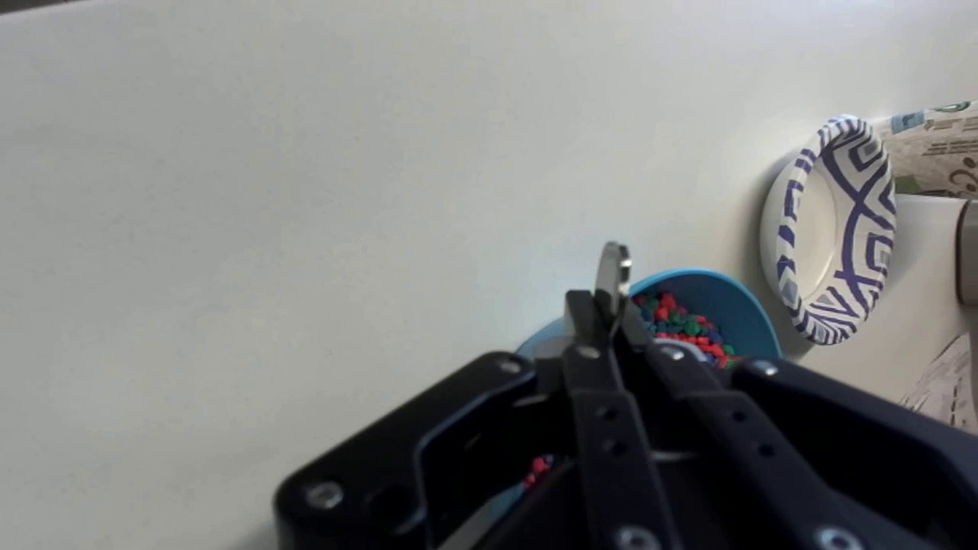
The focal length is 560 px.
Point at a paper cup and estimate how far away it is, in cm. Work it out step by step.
Location: (937, 148)
Edge pixels: (923, 110), (923, 194)
Apparent size = 194 − 110 = 84 px
Real size ≈ 6.2 cm
Depth = focal length × real size ÷ apparent size = 560 × 6.2 ÷ 84 = 41.3 cm
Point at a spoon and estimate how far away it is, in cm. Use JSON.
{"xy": [613, 275], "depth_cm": 15.0}
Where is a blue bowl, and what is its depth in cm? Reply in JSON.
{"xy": [741, 315], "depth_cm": 26.3}
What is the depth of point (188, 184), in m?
0.183
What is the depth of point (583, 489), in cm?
7.8
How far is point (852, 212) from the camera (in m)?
0.415
